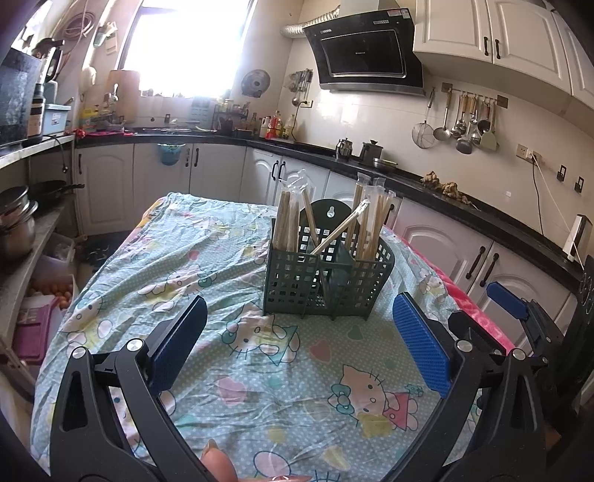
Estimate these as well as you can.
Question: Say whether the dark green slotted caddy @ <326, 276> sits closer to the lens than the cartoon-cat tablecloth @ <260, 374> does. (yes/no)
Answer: no

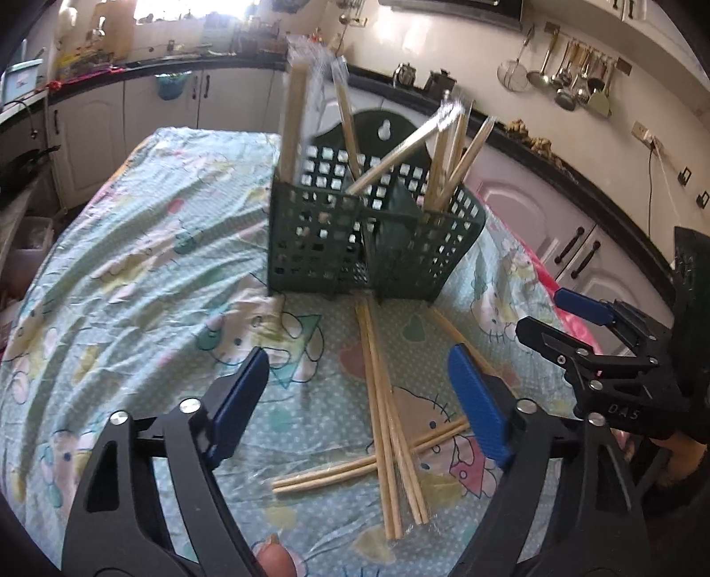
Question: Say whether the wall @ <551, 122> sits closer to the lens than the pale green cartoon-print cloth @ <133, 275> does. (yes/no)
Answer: no

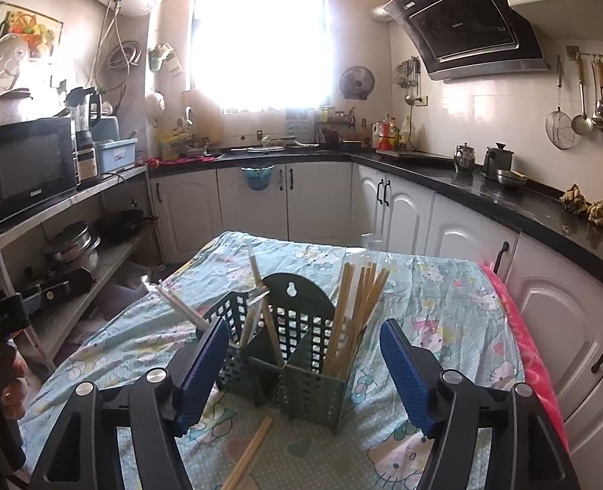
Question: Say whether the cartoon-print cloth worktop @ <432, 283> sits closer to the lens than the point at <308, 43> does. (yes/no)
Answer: yes

